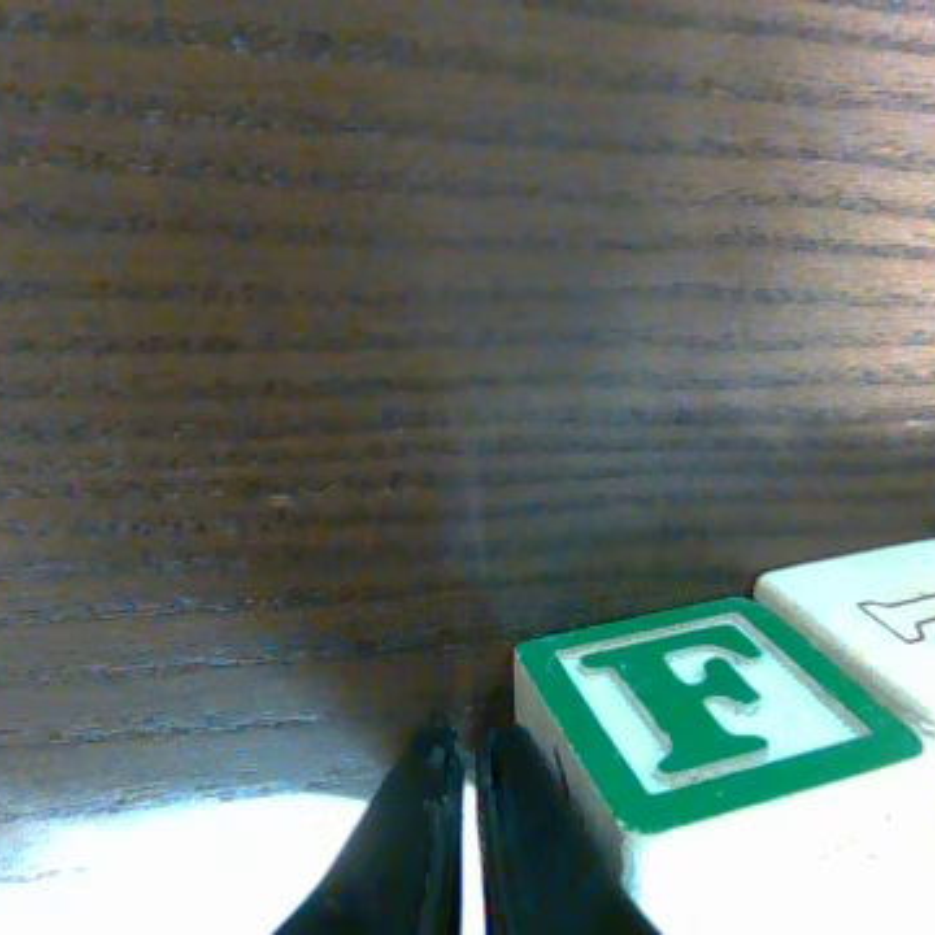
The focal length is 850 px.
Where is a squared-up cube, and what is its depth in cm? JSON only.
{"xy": [720, 744], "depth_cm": 7.6}
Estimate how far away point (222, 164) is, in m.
0.069
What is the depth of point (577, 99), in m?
0.075
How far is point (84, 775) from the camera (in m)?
0.084
